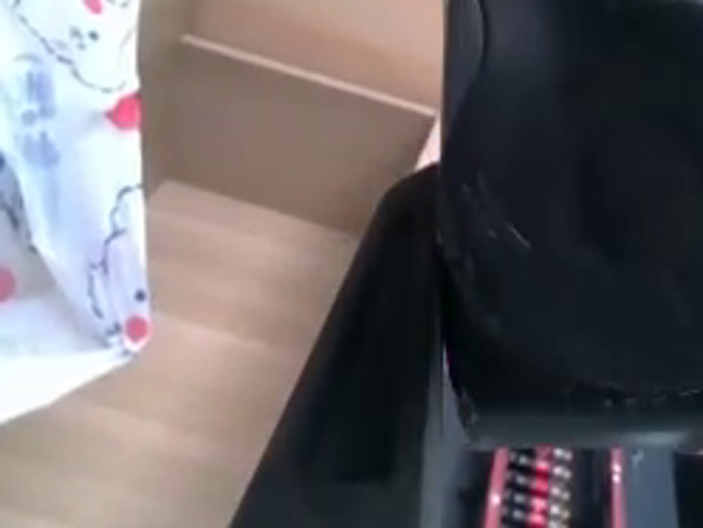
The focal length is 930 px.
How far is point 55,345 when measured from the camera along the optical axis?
1.676 feet

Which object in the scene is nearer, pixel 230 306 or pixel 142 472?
pixel 142 472

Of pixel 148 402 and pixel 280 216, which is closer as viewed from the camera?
pixel 148 402

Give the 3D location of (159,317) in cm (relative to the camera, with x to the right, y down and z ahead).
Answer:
(-14.6, 4.2, 75.9)

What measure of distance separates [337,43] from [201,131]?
15.1cm

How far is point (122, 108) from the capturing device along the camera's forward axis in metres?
0.523

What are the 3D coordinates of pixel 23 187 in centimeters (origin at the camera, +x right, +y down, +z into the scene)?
(-16.8, -4.0, 51.7)

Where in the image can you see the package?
(636, 168)

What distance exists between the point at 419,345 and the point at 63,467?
57.9 centimetres

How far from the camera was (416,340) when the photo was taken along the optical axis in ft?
0.316

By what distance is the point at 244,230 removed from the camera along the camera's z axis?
87.5 centimetres

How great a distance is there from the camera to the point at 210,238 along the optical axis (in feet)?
2.802

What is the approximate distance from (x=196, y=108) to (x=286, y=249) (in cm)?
15.1

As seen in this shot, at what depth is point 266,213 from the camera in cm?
90.3

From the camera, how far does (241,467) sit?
65.3 cm

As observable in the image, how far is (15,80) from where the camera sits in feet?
1.619
